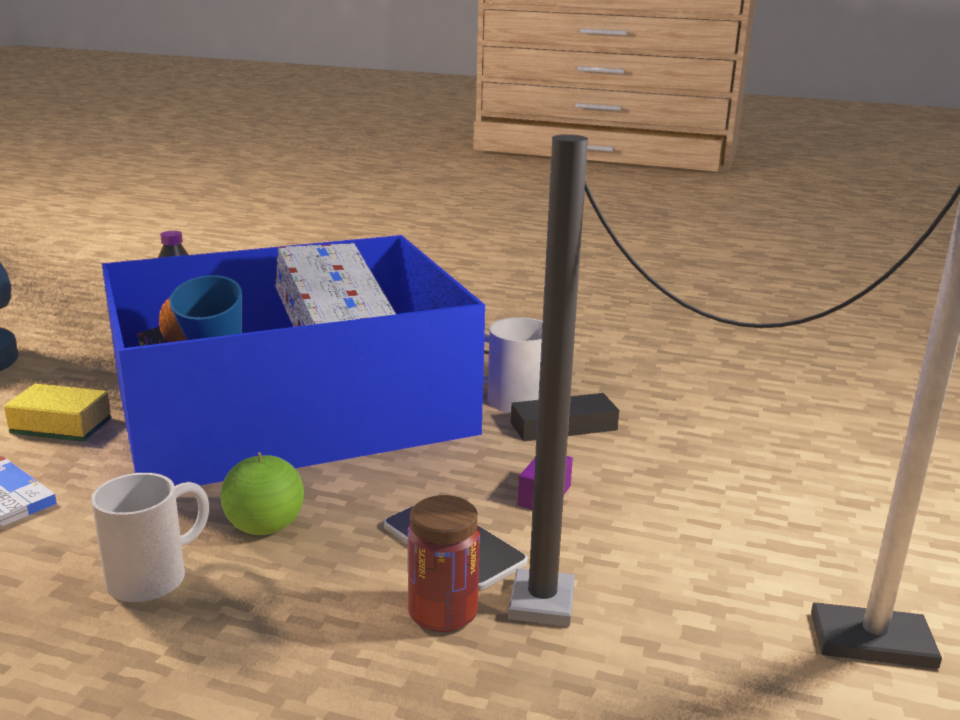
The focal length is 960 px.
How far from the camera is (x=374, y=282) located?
118.1 centimetres

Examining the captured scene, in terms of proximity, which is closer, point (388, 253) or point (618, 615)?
point (618, 615)

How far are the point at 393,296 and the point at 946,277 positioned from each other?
2.711ft

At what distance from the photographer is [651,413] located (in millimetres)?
1239

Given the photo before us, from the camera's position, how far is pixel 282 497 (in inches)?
36.85

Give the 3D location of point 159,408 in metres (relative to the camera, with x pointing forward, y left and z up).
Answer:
(1.000, 0.334, -0.051)

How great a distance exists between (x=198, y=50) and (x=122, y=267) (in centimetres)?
379.7

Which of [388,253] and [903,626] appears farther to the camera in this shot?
[388,253]

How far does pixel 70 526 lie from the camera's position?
97.4 centimetres

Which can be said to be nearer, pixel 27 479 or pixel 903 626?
pixel 903 626

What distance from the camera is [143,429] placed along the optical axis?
1.002 meters

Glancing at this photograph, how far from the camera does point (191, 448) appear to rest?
1031 mm

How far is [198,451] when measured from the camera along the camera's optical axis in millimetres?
1036

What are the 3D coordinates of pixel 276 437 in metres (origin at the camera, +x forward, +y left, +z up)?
(1.066, 0.226, -0.086)

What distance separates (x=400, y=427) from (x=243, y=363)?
0.205 metres

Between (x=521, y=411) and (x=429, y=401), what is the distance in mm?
120

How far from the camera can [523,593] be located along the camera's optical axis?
868 mm
